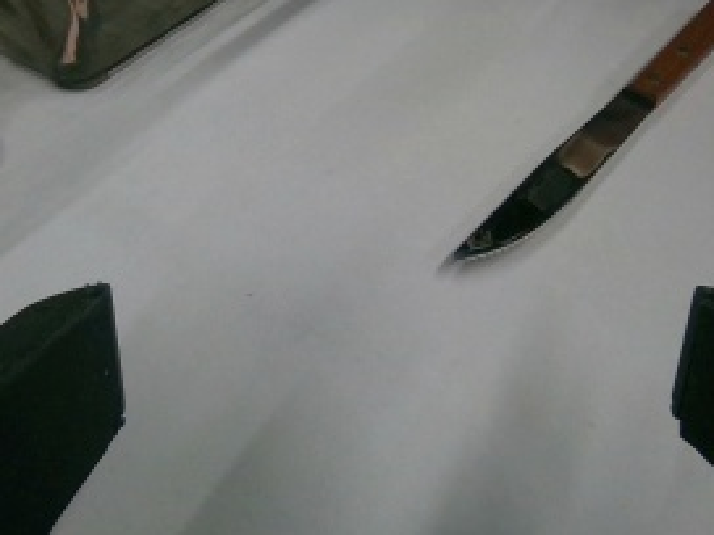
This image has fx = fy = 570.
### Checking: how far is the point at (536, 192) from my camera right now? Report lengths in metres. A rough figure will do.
0.18 metres

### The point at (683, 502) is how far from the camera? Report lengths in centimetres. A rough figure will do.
13 centimetres

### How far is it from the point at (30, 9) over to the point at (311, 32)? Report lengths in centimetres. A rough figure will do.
10 centimetres

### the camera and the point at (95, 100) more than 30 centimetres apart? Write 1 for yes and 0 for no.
0

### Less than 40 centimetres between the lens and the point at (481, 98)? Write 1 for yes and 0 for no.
1

